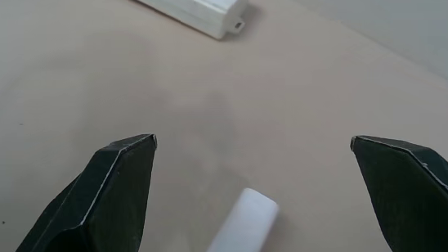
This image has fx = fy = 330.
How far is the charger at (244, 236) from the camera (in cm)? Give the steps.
True size: about 2.8 cm
Opposite edges: (223, 223), (261, 247)
Apparent size = sqrt((261 - 223)^2 + (247 - 223)^2) = 45 px
Distance from the camera = focal length * true size / apparent size = 330 * 2.8 / 45 = 20.5 cm
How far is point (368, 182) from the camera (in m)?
0.094
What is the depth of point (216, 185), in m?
0.225
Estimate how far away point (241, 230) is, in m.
0.199
